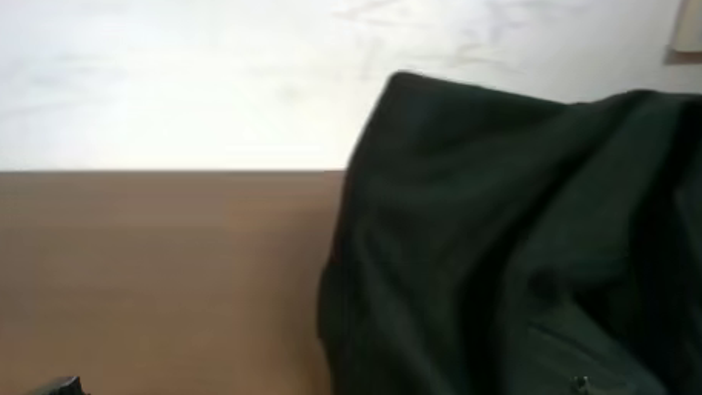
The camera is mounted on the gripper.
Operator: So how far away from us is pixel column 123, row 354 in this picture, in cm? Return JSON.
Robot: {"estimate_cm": 33.6}
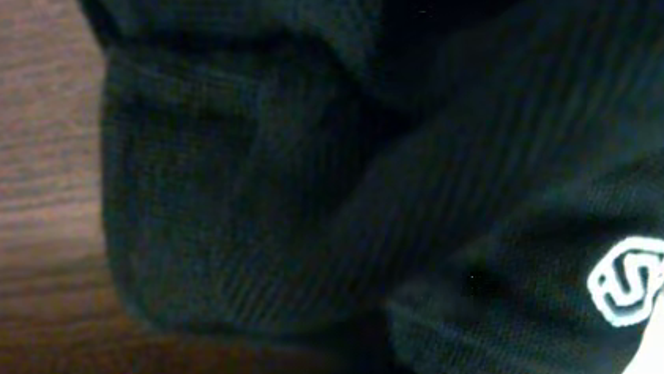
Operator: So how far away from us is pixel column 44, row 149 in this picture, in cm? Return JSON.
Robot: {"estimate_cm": 11.8}
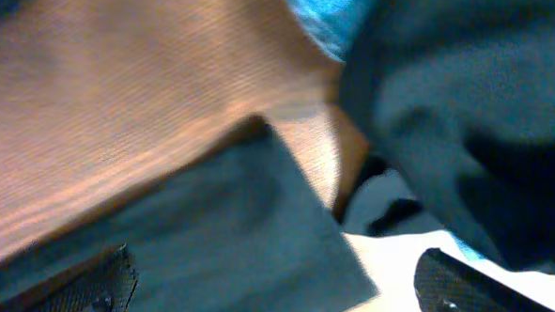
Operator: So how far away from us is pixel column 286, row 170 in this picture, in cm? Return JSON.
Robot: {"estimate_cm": 17.9}
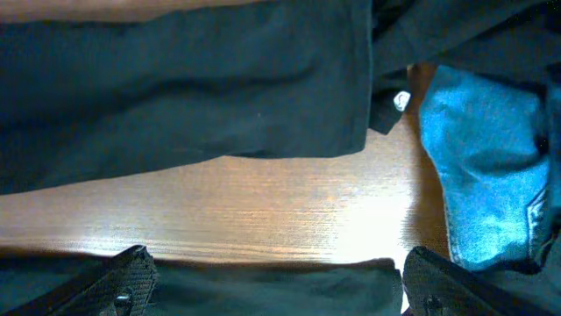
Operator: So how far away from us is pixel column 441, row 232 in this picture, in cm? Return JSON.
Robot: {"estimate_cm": 29.4}
